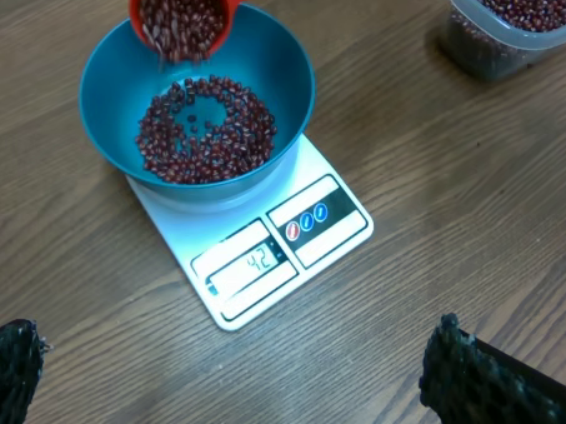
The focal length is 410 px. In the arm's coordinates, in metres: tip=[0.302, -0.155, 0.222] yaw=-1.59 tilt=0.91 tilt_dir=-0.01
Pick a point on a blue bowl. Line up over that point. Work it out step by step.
Blue bowl: pixel (260, 59)
Spot straight below the gripper: (238, 380)
Error right in the image ≈ 0.017 m
Error up in the image ≈ 0.247 m
Image right, in the arm's axes = (cos(yaw), sin(yaw)) = (cos(-1.59), sin(-1.59)) = (-0.019, -1.000)
Image up, in the arm's axes = (-sin(yaw), cos(yaw)) = (1.000, -0.019)
Move = error right * image right + error up * image up = 0.017 * (-0.019, -1.000) + 0.247 * (1.000, -0.019) = (0.247, -0.022) m
Goal = tip + move = (0.302, -0.155) + (0.247, -0.022) = (0.549, -0.177) m
Length of the move = sqrt(0.247^2 + (-0.022)^2) = 0.248 m
Lined up already (within 0.02 m)? 0.248 >= 0.02, so no
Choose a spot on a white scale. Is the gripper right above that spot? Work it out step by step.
White scale: pixel (255, 242)
Spot straight below the gripper: (238, 380)
Error right in the image ≈ 0.013 m
Error up in the image ≈ 0.102 m
Image right, in the arm's axes = (cos(yaw), sin(yaw)) = (cos(-1.59), sin(-1.59)) = (-0.019, -1.000)
Image up, in the arm's axes = (-sin(yaw), cos(yaw)) = (1.000, -0.019)
Move = error right * image right + error up * image up = 0.013 * (-0.019, -1.000) + 0.102 * (1.000, -0.019) = (0.102, -0.015) m
Goal = tip + move = (0.302, -0.155) + (0.102, -0.015) = (0.404, -0.170) m
Length of the move = sqrt(0.102^2 + (-0.015)^2) = 0.103 m
Lined up (within 0.02 m)? 0.103 >= 0.02, so no
